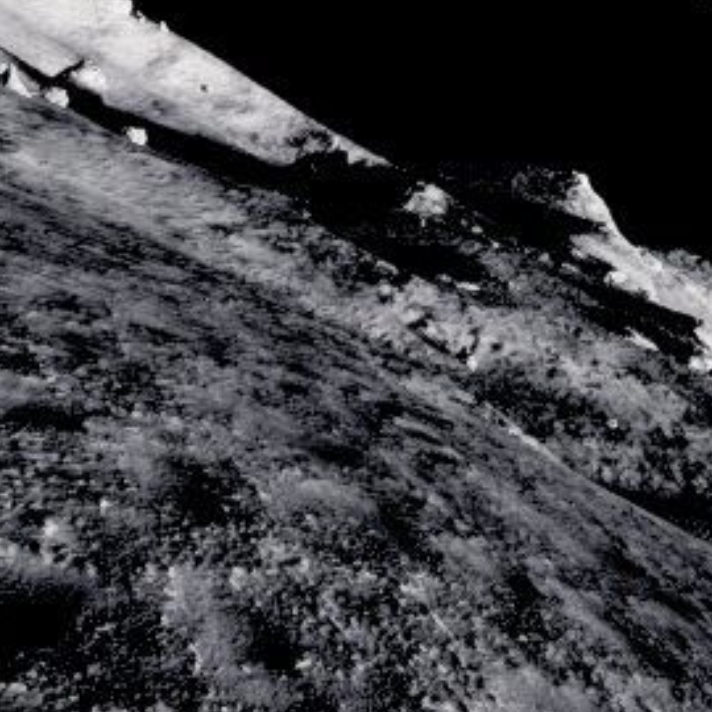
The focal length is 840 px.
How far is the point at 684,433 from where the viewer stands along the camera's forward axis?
3317 centimetres

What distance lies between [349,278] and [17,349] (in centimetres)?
2597

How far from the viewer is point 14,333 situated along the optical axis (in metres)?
6.31

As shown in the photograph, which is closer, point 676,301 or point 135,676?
point 135,676

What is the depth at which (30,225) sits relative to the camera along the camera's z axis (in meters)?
12.5

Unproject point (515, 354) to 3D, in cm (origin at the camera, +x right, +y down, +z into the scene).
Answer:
(569, -35, 3311)

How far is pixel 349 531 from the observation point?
616 cm

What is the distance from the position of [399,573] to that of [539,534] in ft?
14.5

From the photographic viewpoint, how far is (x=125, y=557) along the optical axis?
3.79 metres

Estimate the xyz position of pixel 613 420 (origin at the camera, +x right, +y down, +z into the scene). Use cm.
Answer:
(798, 171, 2957)

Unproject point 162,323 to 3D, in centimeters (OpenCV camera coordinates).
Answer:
(-241, -43, 1031)

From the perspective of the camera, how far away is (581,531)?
38.2ft

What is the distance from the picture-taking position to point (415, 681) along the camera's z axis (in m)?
4.35

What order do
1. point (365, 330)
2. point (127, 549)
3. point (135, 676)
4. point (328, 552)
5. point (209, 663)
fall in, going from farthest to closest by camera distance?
1. point (365, 330)
2. point (328, 552)
3. point (127, 549)
4. point (209, 663)
5. point (135, 676)

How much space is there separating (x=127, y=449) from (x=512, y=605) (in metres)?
3.05

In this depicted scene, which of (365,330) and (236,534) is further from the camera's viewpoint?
(365,330)

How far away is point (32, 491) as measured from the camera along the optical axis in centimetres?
389

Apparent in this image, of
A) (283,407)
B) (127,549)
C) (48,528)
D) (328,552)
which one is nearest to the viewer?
(48,528)

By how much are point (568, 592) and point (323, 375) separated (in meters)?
5.65

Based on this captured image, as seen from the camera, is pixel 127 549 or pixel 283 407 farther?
pixel 283 407

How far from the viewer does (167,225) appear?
25793mm

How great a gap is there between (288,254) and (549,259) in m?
36.6

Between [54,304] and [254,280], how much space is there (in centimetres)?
1632
